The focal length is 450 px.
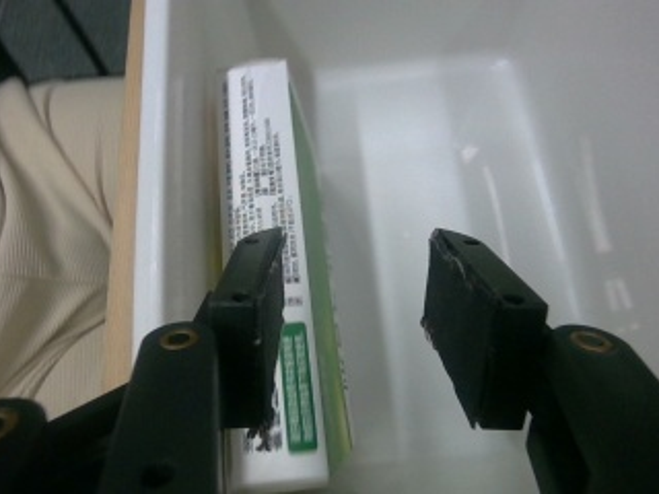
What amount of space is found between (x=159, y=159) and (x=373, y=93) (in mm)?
177

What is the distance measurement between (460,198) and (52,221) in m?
0.268

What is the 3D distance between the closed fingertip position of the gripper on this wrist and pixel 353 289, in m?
0.125

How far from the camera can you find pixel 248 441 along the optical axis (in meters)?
0.114

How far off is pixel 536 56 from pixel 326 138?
123mm

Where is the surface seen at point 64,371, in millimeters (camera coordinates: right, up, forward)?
(-172, -81, 283)

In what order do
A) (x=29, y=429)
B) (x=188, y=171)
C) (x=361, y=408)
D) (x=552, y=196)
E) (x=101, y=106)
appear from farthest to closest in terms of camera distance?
1. (x=101, y=106)
2. (x=552, y=196)
3. (x=361, y=408)
4. (x=188, y=171)
5. (x=29, y=429)

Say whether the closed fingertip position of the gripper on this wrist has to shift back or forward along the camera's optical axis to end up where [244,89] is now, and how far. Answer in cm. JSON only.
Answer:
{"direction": "forward", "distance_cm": 5.0}

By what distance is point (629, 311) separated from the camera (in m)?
0.215

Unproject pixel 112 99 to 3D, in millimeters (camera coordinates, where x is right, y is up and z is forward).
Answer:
(-168, 114, 338)

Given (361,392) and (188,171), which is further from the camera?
(361,392)

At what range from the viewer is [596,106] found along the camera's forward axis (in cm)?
21.7

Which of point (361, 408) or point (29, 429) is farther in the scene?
point (361, 408)

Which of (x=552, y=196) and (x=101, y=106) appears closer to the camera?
(x=552, y=196)

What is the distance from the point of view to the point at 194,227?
0.456ft

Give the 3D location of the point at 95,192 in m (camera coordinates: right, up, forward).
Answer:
(-0.168, 0.039, 0.313)

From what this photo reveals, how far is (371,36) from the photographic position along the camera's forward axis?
25.3 centimetres

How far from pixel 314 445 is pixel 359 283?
122 millimetres

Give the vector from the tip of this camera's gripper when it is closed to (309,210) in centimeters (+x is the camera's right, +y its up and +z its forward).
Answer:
(-1.2, 2.0, 5.2)

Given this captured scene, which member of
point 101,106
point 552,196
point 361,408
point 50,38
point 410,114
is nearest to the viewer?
point 361,408

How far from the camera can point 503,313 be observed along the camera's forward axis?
72 millimetres

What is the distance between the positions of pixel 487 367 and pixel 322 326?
3.08 inches

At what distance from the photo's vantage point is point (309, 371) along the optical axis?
12.8 centimetres

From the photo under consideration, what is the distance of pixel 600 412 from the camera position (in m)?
0.057

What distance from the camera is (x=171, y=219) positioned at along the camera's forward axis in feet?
0.414

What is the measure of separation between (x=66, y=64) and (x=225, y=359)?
49.53 inches

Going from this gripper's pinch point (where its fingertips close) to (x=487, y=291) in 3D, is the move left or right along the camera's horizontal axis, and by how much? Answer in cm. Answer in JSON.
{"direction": "right", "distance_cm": 2.2}
